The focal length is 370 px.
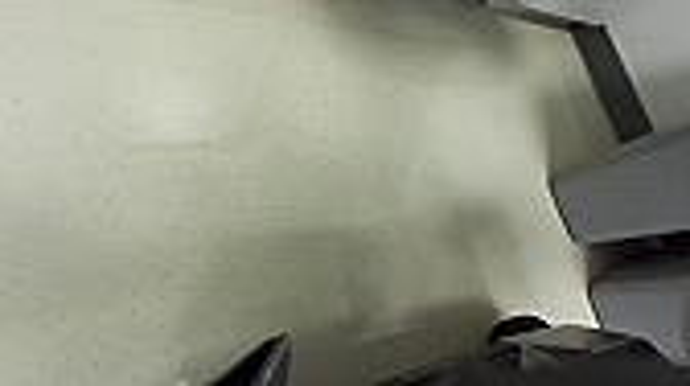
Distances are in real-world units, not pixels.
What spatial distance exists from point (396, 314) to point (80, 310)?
498 mm

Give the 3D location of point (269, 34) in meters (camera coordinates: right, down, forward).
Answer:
(-0.156, -0.326, 0.766)

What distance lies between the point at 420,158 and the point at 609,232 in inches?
21.24

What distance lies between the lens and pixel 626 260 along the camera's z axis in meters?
1.105

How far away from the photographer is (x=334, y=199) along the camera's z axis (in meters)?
0.718

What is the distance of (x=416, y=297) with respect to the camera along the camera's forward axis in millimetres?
732

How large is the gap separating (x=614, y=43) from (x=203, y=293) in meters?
1.559

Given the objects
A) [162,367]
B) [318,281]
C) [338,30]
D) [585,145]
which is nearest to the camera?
[162,367]

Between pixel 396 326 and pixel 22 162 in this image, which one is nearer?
pixel 22 162

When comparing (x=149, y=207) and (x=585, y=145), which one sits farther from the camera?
(x=585, y=145)

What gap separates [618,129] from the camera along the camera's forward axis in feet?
4.321

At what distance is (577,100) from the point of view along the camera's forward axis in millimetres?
1308

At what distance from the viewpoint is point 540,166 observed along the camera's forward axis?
107.8 cm

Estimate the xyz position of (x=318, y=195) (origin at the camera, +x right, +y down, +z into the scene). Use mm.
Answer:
(-50, 4, 704)

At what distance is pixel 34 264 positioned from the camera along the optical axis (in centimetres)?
48.6

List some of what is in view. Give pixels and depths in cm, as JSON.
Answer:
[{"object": "floor", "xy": [256, 166], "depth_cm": 66.6}]

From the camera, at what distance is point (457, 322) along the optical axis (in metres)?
0.760

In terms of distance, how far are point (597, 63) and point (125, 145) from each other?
60.89 inches
